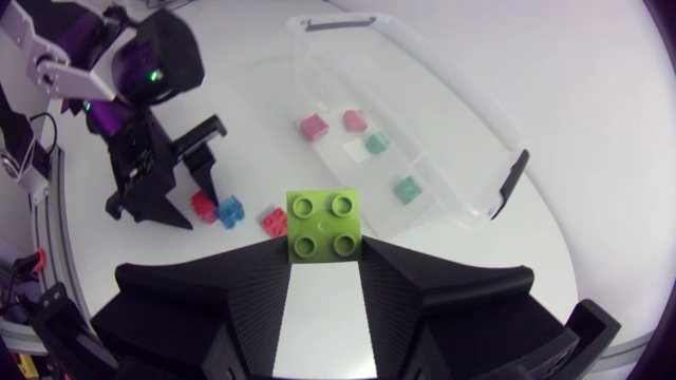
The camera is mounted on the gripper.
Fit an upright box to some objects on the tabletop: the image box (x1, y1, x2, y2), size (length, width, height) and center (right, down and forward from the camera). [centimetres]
1. blue toy brick: [218, 195, 245, 229]; [3.0, 2.5, 3.1]; [-12.8, 3.1, 26.8] cm

